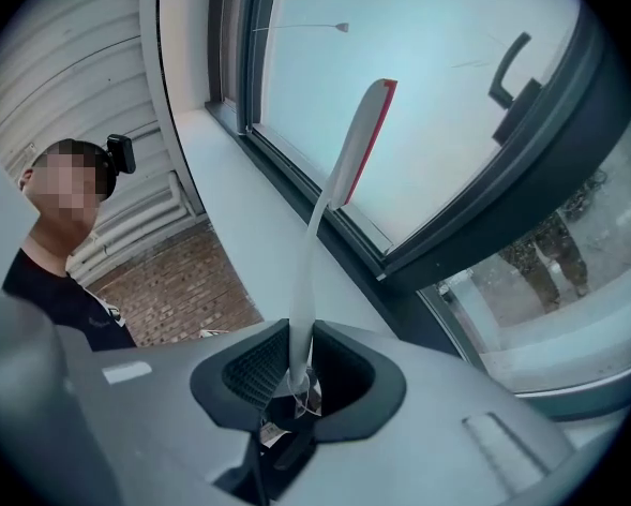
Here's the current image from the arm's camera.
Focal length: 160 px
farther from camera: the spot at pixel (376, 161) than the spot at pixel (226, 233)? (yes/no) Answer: No.
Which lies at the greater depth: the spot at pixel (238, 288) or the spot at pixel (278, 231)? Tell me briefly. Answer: The spot at pixel (238, 288), I'd say.
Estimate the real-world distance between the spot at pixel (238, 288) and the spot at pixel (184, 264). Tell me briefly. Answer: Roughly 57.4 cm in a straight line.
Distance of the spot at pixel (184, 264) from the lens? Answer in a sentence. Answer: That's 122.3 cm.
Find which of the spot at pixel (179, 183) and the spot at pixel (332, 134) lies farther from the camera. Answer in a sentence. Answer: It's the spot at pixel (179, 183).
